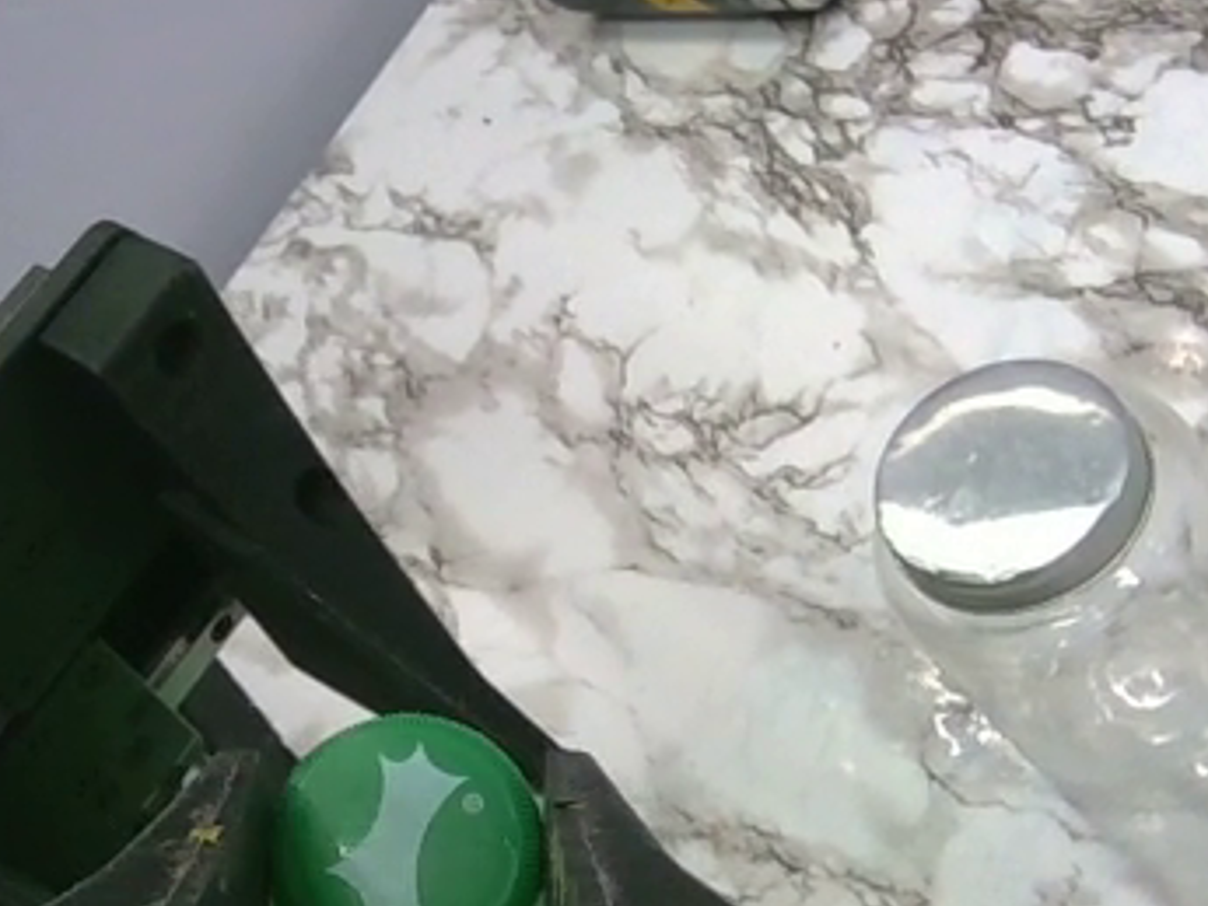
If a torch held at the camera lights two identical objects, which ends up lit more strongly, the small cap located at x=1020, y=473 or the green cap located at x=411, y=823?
the green cap
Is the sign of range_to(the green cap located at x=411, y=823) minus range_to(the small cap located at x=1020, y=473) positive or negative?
negative
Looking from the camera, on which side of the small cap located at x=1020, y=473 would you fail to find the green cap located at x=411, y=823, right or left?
right
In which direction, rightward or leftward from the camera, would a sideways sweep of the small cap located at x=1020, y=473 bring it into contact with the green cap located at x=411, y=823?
leftward
